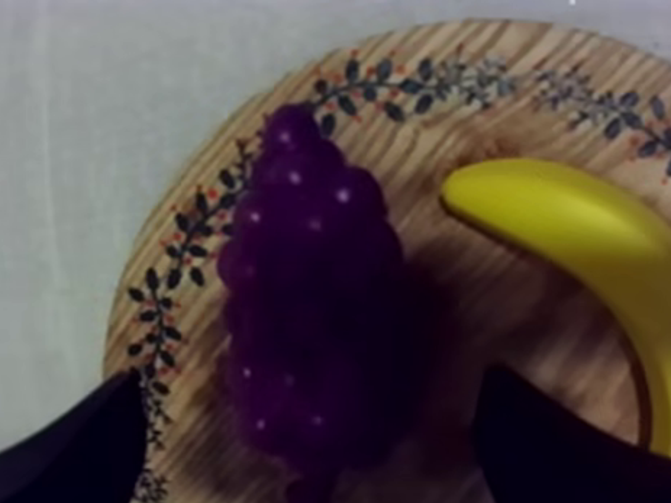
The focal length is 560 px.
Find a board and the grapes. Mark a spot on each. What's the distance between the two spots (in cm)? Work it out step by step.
Board: at (534, 83), depth ~ 17.0 cm
Grapes: at (310, 297), depth ~ 16.4 cm
Gap across the image ~ 10.4 cm
Depth gap = 17.0 - 16.4 = 0.6 cm
Total distance = sqrt(gap across the image**2 + depth gap**2) = sqrt(10.4**2 + 0.6**2) = 10.4 cm
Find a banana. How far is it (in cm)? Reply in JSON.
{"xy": [644, 297], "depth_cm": 14.2}
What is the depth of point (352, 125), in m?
0.193
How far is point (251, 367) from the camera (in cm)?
16.8
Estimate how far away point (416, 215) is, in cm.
19.6
